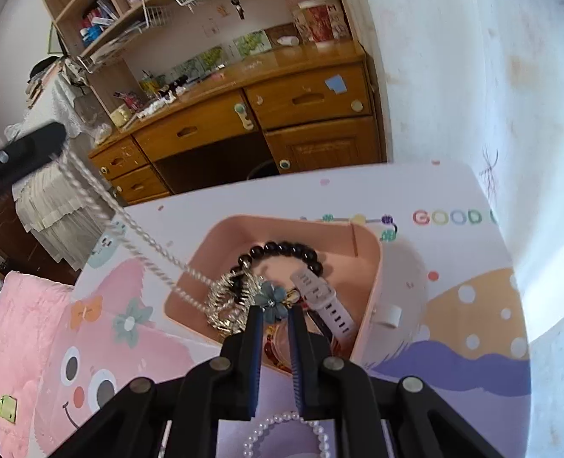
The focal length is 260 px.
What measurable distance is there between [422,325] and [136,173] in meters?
1.146

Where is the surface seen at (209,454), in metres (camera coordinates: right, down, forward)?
(-0.017, 0.053, 0.042)

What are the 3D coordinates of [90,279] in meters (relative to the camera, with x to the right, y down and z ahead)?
(-0.355, 0.088, 0.378)

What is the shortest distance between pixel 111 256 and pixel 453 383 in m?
0.517

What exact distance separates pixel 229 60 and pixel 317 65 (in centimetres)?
71.6

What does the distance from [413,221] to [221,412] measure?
252 mm

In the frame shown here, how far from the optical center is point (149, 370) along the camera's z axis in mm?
226

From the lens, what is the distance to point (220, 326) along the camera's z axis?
23.1 cm

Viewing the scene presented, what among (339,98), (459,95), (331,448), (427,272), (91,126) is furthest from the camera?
(91,126)

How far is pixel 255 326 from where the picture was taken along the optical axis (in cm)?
9.8

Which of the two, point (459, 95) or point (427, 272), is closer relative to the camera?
point (427, 272)

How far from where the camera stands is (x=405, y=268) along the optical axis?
21.9 centimetres

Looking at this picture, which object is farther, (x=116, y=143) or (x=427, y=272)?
(x=116, y=143)

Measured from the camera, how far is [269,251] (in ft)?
0.887

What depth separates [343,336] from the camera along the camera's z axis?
15.7 cm

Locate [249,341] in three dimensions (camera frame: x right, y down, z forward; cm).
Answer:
(-1.2, 4.0, 8.7)

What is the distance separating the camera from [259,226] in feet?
0.878

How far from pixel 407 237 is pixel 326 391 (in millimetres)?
210

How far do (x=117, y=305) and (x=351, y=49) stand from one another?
79.7 cm

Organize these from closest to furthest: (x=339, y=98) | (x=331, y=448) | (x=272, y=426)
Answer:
(x=331, y=448)
(x=272, y=426)
(x=339, y=98)

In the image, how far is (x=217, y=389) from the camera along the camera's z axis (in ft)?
0.216

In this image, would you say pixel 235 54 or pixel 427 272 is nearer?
pixel 427 272

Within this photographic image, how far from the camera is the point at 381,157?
0.745m
